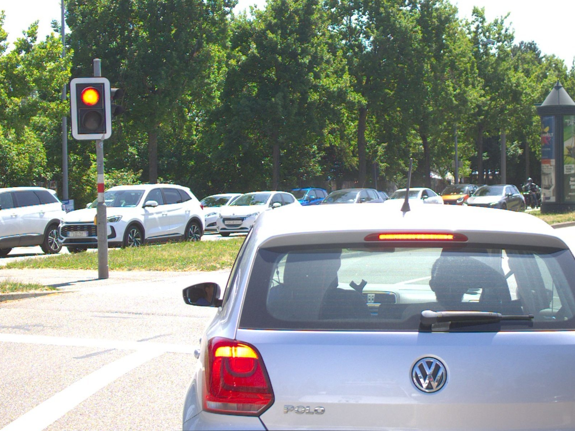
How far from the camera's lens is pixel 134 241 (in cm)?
2816

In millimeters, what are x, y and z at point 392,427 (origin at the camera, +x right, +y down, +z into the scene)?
(335, 672, 3936)

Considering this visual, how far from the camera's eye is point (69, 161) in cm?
5036

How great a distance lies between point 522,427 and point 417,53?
5686 centimetres

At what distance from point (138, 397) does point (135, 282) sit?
10.1 m

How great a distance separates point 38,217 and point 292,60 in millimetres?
25577

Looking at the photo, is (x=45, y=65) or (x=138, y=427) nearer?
(x=138, y=427)

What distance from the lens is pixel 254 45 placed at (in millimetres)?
56243

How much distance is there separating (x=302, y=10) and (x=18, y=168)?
14.9m

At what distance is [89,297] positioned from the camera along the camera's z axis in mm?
16706

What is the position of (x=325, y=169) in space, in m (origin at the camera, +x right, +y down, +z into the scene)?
(2.25, -2.67, 72.23)

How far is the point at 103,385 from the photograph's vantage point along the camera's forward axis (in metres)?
9.54

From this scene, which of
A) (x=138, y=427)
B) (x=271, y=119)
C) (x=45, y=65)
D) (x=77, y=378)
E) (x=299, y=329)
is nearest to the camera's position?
(x=299, y=329)

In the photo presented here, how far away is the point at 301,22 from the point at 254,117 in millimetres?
5412

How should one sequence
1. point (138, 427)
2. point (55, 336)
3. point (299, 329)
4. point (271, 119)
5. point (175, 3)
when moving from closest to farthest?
point (299, 329)
point (138, 427)
point (55, 336)
point (175, 3)
point (271, 119)

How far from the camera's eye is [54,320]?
1413cm

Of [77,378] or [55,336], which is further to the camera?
[55,336]

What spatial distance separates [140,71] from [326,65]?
12.6 m

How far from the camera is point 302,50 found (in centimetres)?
5395

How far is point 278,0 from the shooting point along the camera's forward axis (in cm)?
6272

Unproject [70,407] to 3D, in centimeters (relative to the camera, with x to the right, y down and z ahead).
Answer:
(-152, 134, 861)

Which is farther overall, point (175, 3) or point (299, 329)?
point (175, 3)

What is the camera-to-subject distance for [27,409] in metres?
8.56
